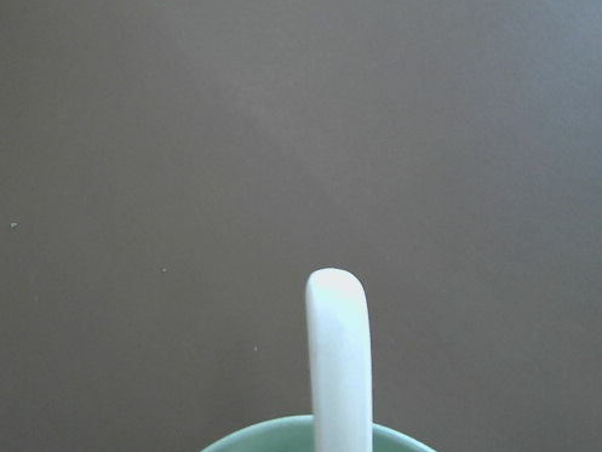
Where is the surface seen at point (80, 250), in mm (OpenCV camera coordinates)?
(-113, 12, 286)

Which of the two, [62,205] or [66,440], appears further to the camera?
[62,205]

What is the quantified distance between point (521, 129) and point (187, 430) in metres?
0.210

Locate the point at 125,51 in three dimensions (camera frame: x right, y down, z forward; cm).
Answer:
(-10.8, -10.8, 34.3)

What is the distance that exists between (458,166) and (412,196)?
0.090ft

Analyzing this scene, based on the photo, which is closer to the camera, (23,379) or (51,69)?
(23,379)

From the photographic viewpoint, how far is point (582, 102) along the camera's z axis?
277 mm

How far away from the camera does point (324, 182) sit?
0.281m

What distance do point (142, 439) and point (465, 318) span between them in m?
0.148

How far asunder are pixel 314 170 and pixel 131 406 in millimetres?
141

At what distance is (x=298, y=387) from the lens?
23.9cm

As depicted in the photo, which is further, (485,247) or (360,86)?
(360,86)

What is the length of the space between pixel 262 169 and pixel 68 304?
11.7cm

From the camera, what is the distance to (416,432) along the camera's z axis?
0.737 feet

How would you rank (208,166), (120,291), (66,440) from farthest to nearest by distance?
(208,166)
(120,291)
(66,440)

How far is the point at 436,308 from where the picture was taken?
0.802 ft

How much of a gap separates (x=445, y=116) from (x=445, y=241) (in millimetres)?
69

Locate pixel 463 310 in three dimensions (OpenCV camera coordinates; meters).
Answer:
(0.070, 0.036, 0.242)

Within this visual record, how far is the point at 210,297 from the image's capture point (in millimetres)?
264

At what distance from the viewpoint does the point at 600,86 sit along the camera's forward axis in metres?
0.279

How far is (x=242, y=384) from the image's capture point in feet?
0.798

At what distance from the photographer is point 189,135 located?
30.7 centimetres

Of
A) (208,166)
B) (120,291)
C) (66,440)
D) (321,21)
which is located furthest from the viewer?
(321,21)
